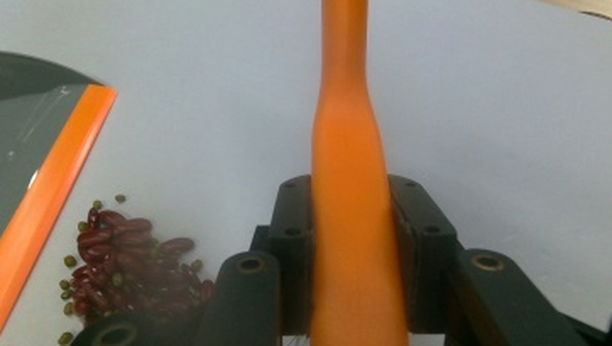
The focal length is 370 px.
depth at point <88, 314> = 0.152 meters
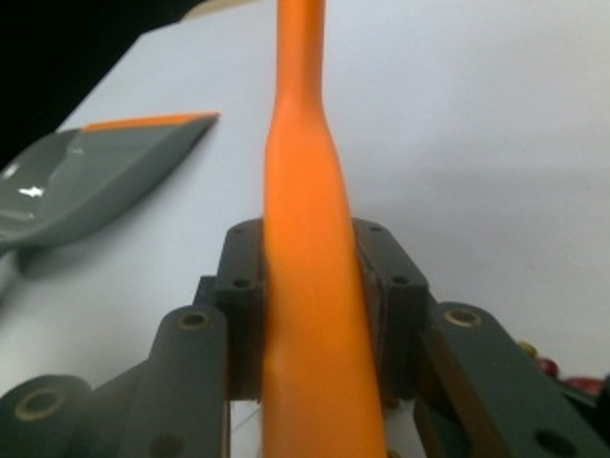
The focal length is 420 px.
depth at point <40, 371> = 0.203 meters
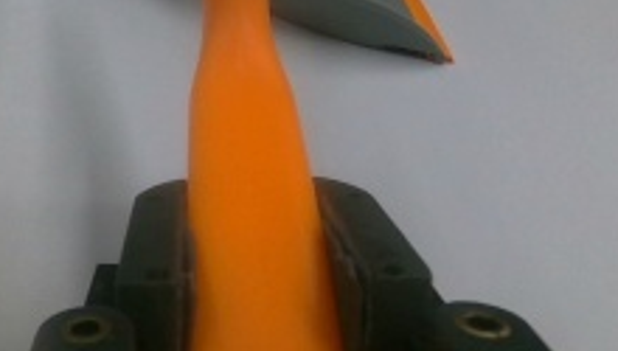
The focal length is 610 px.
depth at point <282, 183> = 0.091 meters
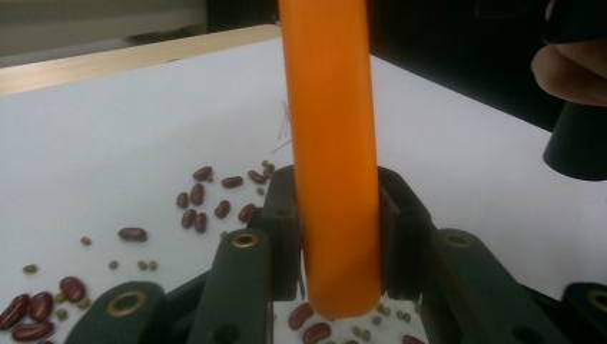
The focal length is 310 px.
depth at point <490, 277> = 0.059 meters
